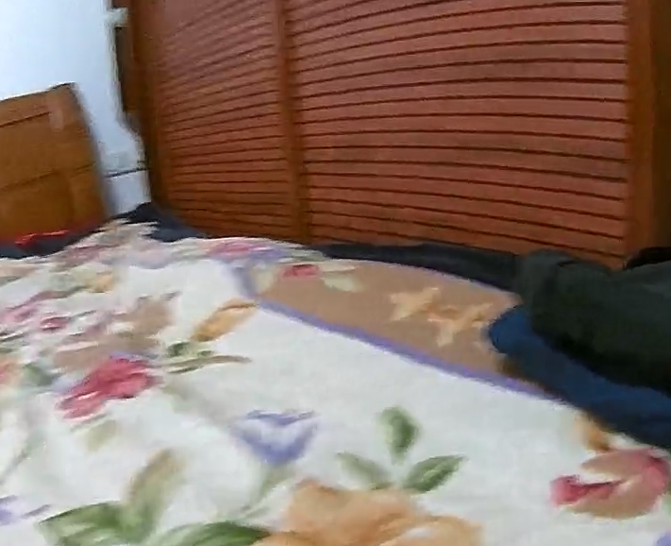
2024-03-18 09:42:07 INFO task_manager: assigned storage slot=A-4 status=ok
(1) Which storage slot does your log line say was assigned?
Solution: A-4
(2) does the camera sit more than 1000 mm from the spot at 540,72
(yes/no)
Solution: no
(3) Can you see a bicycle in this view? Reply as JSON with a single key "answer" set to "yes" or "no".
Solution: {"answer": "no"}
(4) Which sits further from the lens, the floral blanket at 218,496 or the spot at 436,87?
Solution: the spot at 436,87
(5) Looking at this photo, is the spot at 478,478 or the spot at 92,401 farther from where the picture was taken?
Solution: the spot at 92,401
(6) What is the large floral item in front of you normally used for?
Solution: Covering a bed
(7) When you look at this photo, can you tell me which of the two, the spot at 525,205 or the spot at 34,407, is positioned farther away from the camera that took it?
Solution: the spot at 525,205
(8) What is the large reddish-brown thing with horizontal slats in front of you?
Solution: Louvered wooden doors
